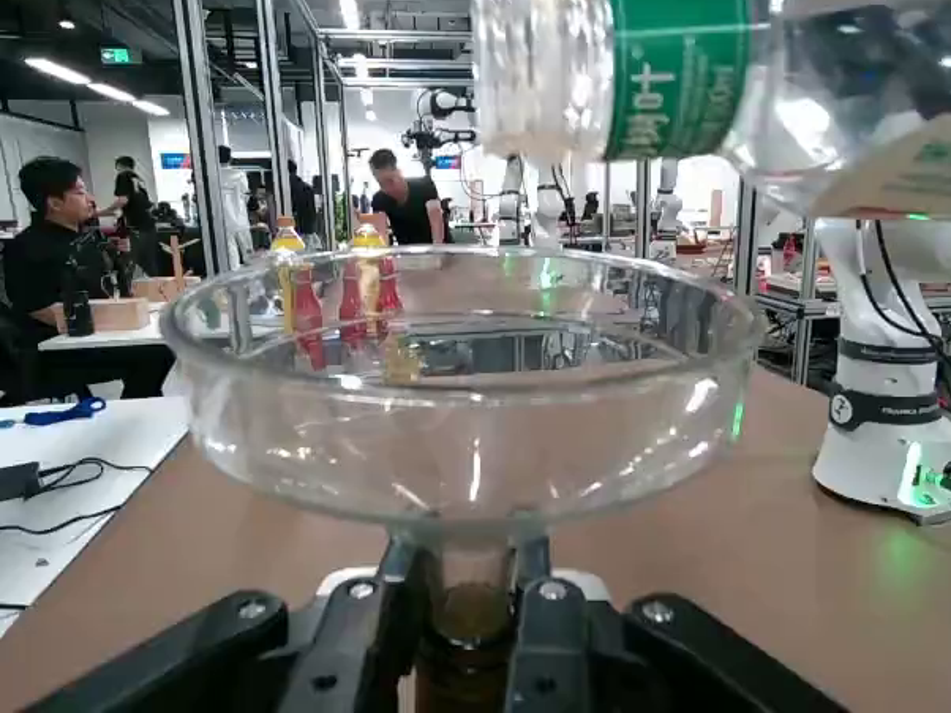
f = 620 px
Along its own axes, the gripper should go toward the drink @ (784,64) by 9.3 cm right and 13.2 cm up.
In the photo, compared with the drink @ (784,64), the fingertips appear lower.
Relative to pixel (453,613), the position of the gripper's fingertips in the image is higher.
